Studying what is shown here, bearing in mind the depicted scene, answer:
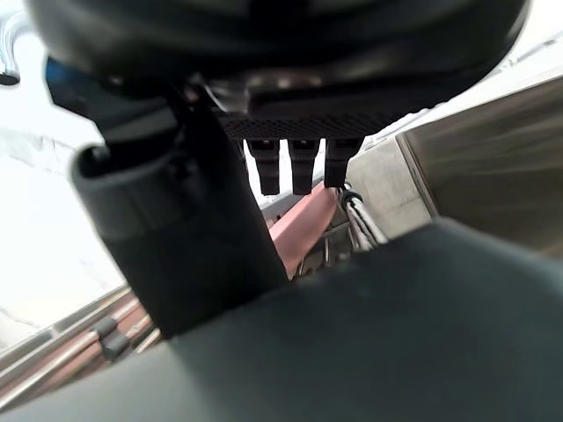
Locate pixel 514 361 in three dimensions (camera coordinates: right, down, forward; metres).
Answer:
(0.027, 0.017, 0.031)

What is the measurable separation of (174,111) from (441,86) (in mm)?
57

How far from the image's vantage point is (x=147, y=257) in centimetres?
5.6

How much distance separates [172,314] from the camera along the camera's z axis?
61 mm

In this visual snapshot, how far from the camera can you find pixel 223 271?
2.46 inches

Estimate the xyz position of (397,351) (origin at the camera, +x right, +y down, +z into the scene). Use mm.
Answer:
(16, 19, 36)

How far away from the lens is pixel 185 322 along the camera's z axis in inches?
2.46

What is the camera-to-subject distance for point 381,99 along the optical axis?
0.061 meters

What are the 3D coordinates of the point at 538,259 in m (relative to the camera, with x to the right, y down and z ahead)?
(0.043, 0.007, 0.044)

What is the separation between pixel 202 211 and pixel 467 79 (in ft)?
0.211

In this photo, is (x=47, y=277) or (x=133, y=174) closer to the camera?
(x=133, y=174)

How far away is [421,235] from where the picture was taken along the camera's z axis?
0.057 m

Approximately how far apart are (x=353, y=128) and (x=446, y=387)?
0.064 meters

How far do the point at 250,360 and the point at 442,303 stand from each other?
32mm

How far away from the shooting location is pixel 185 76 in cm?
5.1

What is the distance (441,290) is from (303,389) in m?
0.027

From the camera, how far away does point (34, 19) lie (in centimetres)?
4.3

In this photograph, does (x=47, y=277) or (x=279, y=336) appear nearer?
(x=279, y=336)

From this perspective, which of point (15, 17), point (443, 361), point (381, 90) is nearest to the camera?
point (443, 361)

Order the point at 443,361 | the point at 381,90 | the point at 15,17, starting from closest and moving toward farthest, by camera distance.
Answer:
the point at 443,361 < the point at 381,90 < the point at 15,17

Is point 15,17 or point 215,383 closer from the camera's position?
point 215,383

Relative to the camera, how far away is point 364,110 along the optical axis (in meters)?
0.065

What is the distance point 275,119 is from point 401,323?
0.055 m
